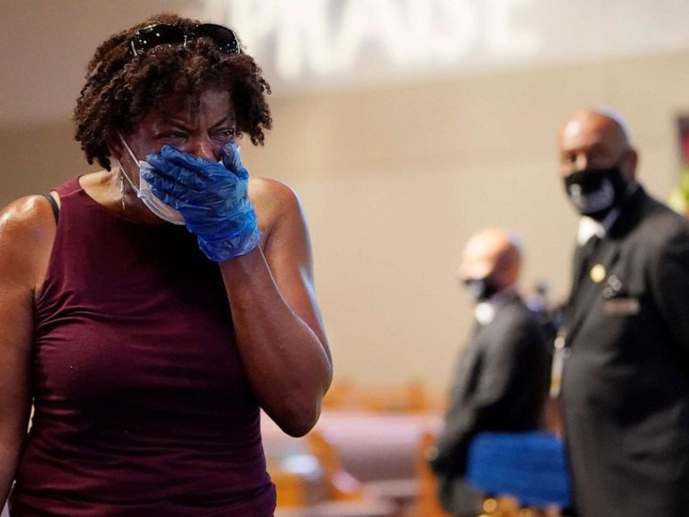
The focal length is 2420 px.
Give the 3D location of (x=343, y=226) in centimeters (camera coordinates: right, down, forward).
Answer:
(-1, -26, 1945)

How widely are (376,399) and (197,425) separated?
14221mm

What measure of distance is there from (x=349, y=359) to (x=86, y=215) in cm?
1625

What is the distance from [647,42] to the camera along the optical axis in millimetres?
17479

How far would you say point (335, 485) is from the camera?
1136 cm

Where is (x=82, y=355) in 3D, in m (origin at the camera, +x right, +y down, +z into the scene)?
(-0.31, 0.11, 2.82)

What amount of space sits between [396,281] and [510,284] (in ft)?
30.9

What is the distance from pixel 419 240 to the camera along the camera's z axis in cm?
1902

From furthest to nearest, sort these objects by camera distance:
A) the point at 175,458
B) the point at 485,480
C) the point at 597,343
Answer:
the point at 485,480 → the point at 597,343 → the point at 175,458

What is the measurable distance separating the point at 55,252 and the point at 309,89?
16.5m

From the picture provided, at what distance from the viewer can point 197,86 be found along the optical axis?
283cm

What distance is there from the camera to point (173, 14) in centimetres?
312

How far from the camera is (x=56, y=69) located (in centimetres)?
2001

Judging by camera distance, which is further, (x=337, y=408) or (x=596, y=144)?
(x=337, y=408)

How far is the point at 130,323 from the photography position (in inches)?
113

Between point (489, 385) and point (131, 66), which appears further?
point (489, 385)

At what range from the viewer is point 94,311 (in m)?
2.88

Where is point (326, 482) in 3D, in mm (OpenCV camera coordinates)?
(-84, 1044, 11289)

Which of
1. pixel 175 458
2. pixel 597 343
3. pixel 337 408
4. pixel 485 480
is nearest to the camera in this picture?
pixel 175 458

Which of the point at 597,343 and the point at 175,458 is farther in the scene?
the point at 597,343

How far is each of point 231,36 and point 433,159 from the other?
53.0 ft

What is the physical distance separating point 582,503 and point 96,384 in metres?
3.43

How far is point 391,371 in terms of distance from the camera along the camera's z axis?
1896cm
